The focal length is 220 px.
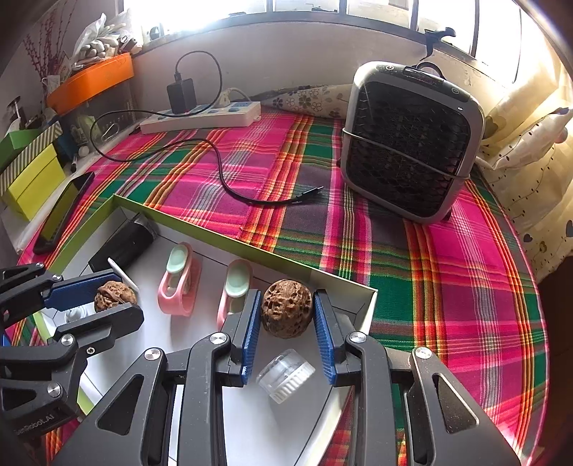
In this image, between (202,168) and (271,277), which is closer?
(271,277)

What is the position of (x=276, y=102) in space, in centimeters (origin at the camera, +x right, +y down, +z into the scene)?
(-1.6, -26.6, 36.7)

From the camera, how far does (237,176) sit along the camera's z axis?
0.753ft

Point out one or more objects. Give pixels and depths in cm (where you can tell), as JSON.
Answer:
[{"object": "clear cap", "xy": [285, 375]}, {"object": "grey heater", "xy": [408, 143], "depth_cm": 14.0}]

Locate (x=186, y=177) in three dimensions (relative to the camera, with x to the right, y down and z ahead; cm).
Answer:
(-11.2, -7.1, 22.7)

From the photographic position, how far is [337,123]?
13.31 inches

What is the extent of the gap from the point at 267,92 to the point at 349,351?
464 millimetres

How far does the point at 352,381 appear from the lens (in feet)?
0.215

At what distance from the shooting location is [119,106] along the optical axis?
367mm

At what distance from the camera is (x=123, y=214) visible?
185 millimetres

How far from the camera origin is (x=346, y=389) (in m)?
0.078

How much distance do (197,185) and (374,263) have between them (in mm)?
187

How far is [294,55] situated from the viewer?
0.313 meters

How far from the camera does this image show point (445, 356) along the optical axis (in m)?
0.108

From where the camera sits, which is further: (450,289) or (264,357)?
(450,289)

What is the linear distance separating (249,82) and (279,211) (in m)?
0.359

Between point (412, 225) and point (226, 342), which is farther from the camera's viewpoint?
point (412, 225)

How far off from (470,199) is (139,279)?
39.0 centimetres
